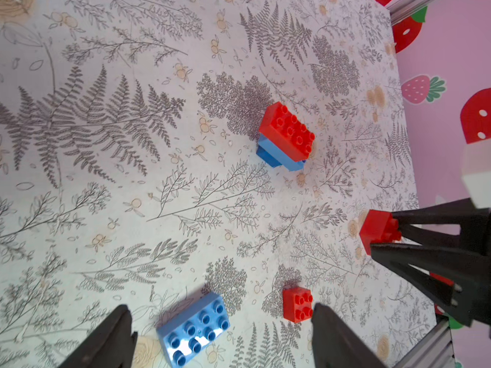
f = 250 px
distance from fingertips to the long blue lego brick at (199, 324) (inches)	6.3
